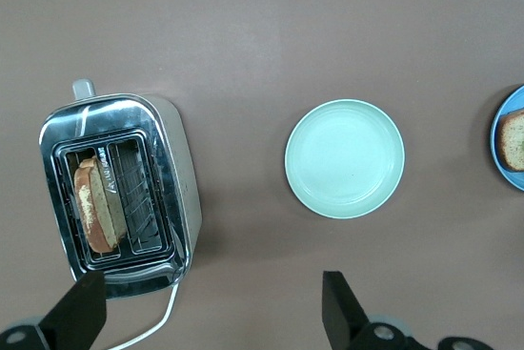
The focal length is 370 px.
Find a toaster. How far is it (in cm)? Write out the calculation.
Location: (172, 183)
Edges: (103, 96), (144, 293)
Span in the image = √((144 − 103)² + (293 − 96)²) = 201 px
True span ≈ 24.5 cm
Distance from the camera = focal length × true span / span in the image = 370 × 24.5 / 201 = 45.1 cm
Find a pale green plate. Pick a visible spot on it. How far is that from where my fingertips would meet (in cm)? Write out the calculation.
Where the fingertips would meet: pixel (215, 279), depth ≈ 16.4 cm
Pale green plate: pixel (345, 157), depth ≈ 62.0 cm
Forward = object depth − fingertip depth = 62.0 − 16.4 = 45.6 cm
Right of the fingertips ≈ 19.0 cm
Down from the fingertips ≈ -3.1 cm
Total distance = √(forward² + right² + down²) = √(45.6² + 19.0² + (-3.1)²) = 49.5 cm
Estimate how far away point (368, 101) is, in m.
0.617
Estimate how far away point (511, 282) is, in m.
0.654
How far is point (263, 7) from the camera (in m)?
0.599
